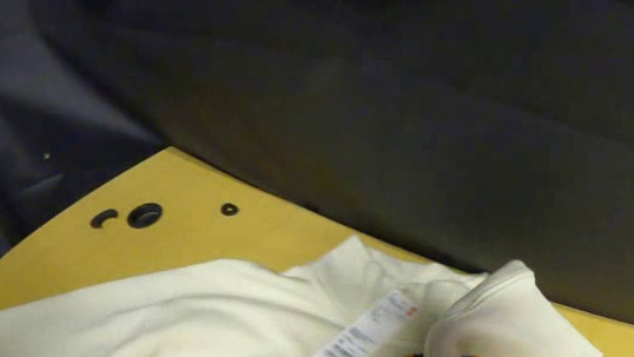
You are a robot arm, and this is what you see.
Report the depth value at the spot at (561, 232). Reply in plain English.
The spot at (561, 232) has a depth from the camera of 23.3 centimeters.
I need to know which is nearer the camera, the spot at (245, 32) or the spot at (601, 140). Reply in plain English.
Between the spot at (245, 32) and the spot at (601, 140), the one more in the foreground is the spot at (601, 140).
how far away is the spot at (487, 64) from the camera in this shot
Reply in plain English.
Seen from the camera, the spot at (487, 64) lies at a depth of 17.3 centimeters.
